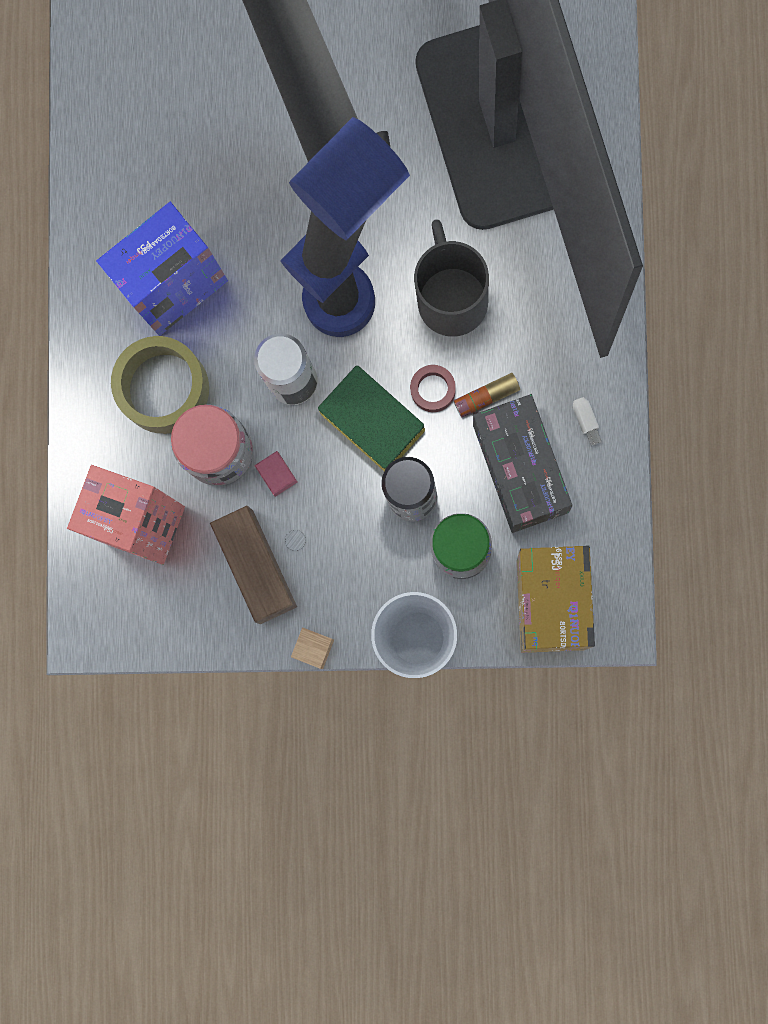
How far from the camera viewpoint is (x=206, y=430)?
1.814 meters

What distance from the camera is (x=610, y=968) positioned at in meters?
2.507

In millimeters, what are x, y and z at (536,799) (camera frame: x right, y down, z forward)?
(219, 412, 2536)

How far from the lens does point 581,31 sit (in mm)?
1936

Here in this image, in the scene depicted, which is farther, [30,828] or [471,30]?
[30,828]

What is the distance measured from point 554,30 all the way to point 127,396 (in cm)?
68.2

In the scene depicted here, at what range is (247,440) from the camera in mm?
1858

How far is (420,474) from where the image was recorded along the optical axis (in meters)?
1.761

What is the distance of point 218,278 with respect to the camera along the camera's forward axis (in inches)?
74.62

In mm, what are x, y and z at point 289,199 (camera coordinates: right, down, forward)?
(-103, -342, 1934)

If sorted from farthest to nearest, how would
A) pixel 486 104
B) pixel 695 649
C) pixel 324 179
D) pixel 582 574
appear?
pixel 695 649, pixel 486 104, pixel 582 574, pixel 324 179

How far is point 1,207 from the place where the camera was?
8.747ft

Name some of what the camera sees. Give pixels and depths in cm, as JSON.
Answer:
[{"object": "jar", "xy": [461, 545], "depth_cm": 179.0}, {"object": "box", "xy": [521, 463], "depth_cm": 181.2}]

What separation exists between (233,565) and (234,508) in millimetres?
84

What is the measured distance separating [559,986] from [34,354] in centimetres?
119.9

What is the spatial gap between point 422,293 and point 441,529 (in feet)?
0.922

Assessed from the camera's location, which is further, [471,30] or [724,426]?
[724,426]

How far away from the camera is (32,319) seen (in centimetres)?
264.6
